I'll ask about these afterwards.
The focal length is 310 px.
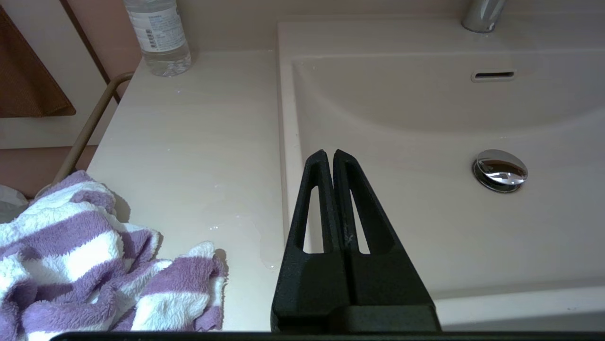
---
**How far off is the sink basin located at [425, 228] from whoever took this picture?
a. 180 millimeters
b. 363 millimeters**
b. 363 millimeters

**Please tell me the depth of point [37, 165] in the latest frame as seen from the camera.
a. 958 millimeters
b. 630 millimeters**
b. 630 millimeters

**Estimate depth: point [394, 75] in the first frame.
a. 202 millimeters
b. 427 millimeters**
b. 427 millimeters

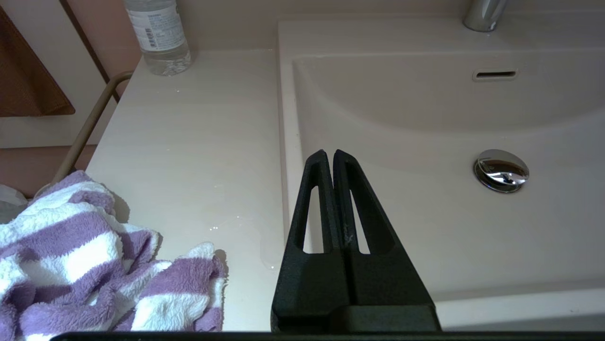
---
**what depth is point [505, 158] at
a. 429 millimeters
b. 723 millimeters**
a. 429 millimeters

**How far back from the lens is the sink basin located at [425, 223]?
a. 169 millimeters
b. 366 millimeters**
b. 366 millimeters

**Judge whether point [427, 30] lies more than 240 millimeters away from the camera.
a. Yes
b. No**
a. Yes

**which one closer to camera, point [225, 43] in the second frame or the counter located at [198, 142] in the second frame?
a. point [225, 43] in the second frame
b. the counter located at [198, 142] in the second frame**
b. the counter located at [198, 142] in the second frame

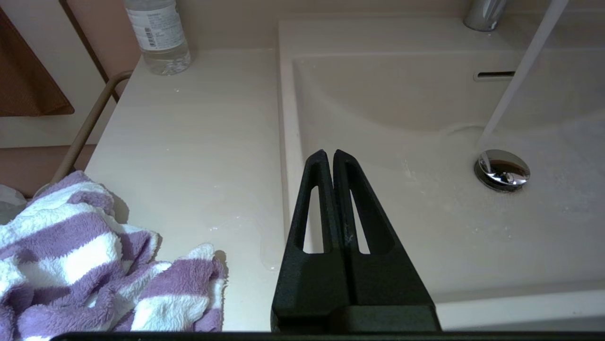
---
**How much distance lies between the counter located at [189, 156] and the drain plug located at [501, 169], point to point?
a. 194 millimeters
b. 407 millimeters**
b. 407 millimeters

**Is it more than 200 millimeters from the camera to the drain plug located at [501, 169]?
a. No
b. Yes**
b. Yes

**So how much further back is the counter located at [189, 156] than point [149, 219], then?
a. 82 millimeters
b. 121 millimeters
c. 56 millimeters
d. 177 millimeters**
c. 56 millimeters

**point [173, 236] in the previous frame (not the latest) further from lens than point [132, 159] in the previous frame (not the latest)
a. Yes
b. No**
b. No

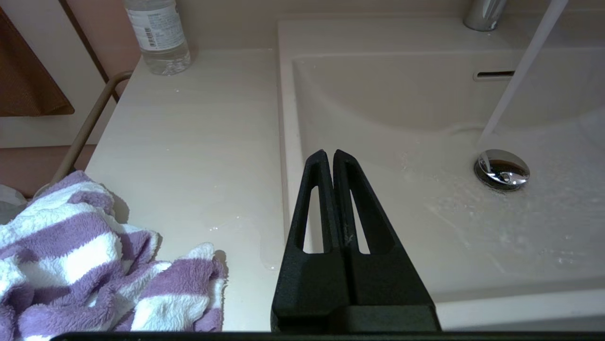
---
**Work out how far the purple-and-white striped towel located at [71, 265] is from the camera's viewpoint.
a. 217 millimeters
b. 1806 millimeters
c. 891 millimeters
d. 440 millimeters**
a. 217 millimeters

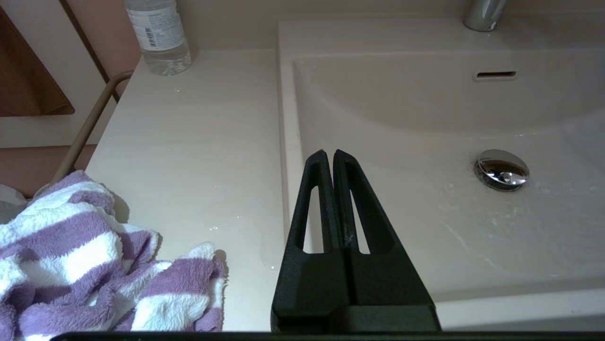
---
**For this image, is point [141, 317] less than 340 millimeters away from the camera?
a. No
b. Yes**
b. Yes

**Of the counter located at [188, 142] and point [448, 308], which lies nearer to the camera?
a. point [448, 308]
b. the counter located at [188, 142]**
a. point [448, 308]

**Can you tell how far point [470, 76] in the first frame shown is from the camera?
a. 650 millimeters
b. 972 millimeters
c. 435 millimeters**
c. 435 millimeters

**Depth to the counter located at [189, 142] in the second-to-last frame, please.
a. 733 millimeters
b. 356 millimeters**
b. 356 millimeters

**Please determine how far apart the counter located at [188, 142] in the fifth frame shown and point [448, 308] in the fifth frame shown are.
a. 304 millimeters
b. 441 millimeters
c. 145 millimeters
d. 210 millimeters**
a. 304 millimeters

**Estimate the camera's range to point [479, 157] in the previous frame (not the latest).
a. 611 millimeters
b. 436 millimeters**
b. 436 millimeters

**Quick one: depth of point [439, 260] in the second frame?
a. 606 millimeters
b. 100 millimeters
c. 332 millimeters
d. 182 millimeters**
c. 332 millimeters

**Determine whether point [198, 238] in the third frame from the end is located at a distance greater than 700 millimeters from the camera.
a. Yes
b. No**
b. No

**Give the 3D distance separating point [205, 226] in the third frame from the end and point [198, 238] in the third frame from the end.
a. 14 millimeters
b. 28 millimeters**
a. 14 millimeters

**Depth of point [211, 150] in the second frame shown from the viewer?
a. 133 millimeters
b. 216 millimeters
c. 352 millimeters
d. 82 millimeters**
c. 352 millimeters

